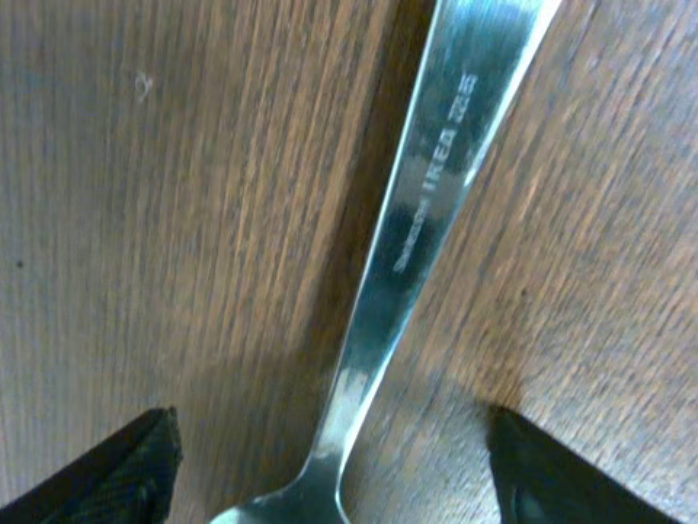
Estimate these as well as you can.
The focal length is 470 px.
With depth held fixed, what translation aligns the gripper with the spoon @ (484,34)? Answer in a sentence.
Before approaching the spoon @ (484,34), the arm must first move 2.2 cm to the right and 7.3 cm up.

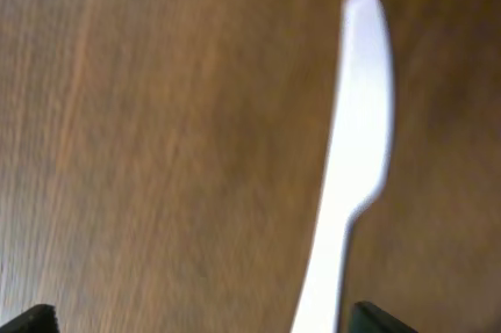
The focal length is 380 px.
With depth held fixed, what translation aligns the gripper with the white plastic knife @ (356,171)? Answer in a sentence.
Before approaching the white plastic knife @ (356,171), the arm must first move 6.1 cm to the right and 1.2 cm up.

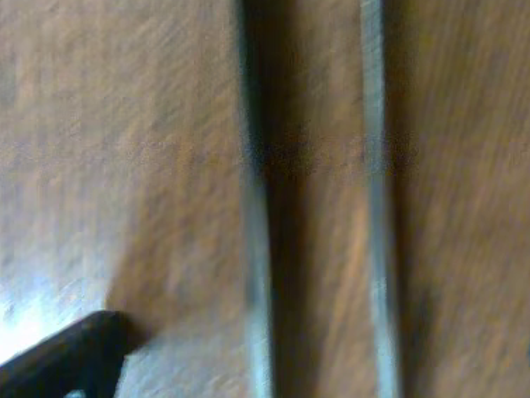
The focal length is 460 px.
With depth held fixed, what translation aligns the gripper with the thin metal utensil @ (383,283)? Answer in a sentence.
Before approaching the thin metal utensil @ (383,283), the arm must first move 1.3 cm to the right and 0.6 cm up.

